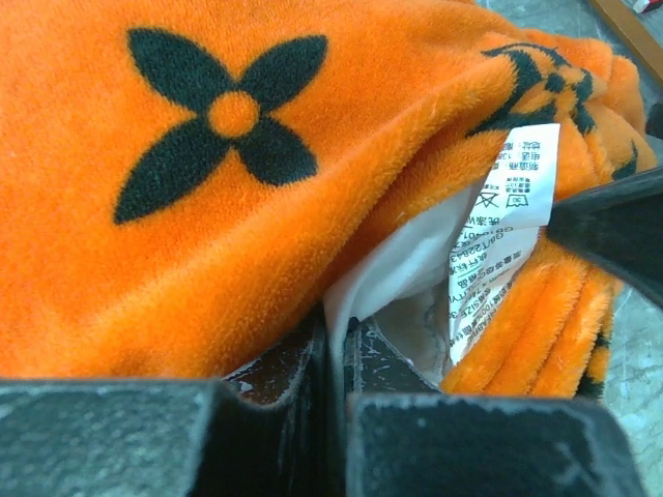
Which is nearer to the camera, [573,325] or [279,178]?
[279,178]

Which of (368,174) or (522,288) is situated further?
(522,288)

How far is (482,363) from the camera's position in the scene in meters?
0.125

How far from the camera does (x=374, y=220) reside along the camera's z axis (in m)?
0.107

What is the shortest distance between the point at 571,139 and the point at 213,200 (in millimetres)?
107

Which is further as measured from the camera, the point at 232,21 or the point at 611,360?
the point at 611,360

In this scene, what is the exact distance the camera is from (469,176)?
117 millimetres

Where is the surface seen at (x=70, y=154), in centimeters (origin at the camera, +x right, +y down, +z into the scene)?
(-5.6, -2.0, 9.9)

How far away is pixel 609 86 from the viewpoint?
0.190 meters

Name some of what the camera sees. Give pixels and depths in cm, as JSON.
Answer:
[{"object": "white label", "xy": [519, 186], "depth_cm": 12.0}, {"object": "pillow", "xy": [395, 265], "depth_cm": 11.4}]

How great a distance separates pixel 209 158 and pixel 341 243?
0.114 feet

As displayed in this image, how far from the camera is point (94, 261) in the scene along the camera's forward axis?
95mm

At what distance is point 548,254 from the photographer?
130 millimetres

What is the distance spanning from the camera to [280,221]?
9.5 centimetres

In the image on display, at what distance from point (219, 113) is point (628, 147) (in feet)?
0.493

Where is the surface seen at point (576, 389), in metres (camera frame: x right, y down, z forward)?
(0.075, 0.043, 0.130)

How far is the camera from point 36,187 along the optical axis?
9.8cm

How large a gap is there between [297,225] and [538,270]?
78mm
